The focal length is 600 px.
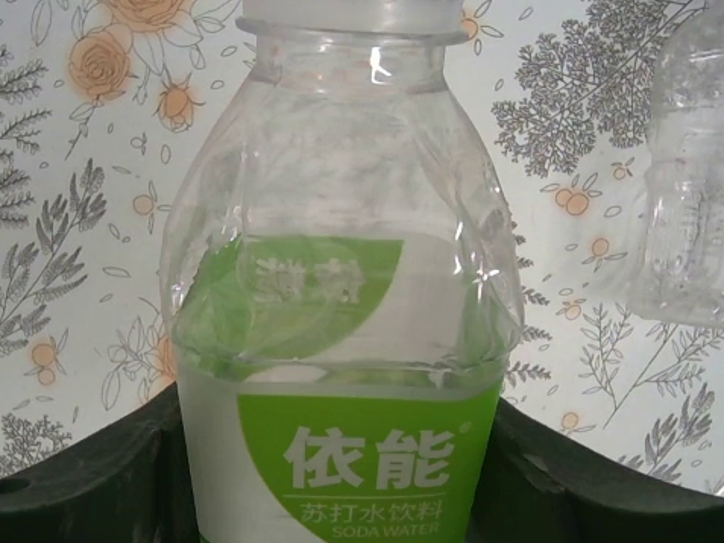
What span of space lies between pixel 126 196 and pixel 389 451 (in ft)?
0.743

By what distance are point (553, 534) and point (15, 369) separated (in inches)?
11.34

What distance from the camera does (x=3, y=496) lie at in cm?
6.5

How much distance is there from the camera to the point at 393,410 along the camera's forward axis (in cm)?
8.7

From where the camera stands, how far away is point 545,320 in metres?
0.298

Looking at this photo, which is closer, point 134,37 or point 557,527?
point 557,527

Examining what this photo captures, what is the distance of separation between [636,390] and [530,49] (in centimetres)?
17.6

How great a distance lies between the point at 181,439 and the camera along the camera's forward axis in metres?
0.102

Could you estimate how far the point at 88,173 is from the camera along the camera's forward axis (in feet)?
0.894

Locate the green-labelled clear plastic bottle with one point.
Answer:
(351, 285)

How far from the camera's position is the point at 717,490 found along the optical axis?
0.317m

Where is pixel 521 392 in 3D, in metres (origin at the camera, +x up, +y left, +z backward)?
(-0.061, -0.080, -0.302)

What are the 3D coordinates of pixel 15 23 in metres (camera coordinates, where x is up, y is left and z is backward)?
(0.111, 0.155, -0.262)

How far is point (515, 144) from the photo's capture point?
0.939 ft

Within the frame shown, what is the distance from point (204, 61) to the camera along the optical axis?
0.271m

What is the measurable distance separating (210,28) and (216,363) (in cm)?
22.5

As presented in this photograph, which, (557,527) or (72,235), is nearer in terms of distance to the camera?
(557,527)

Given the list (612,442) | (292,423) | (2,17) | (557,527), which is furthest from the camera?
(612,442)
